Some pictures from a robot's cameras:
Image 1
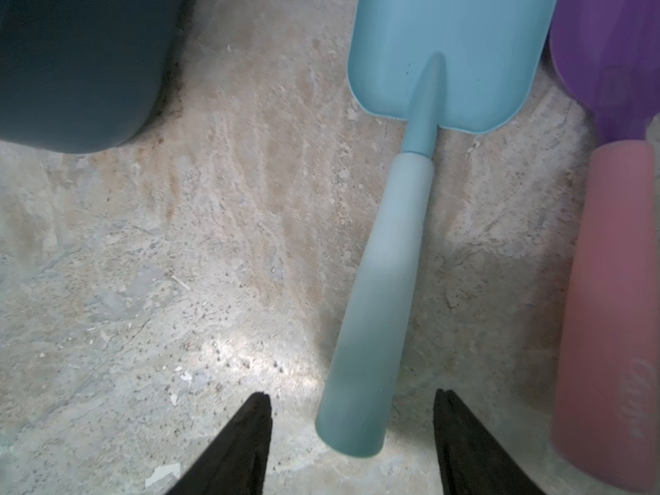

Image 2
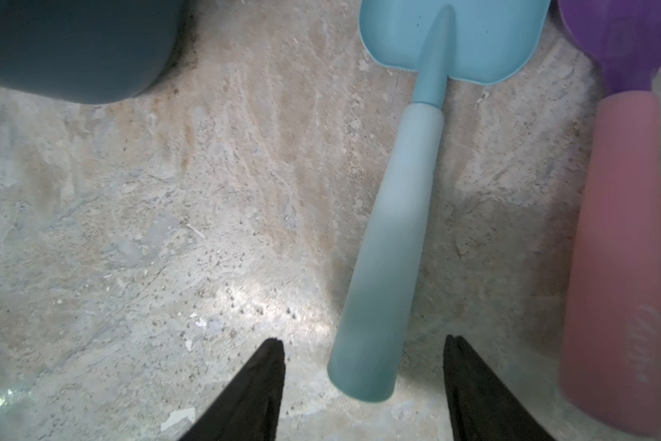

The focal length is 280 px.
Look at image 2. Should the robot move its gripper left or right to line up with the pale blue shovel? right
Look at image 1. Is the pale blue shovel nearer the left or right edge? right
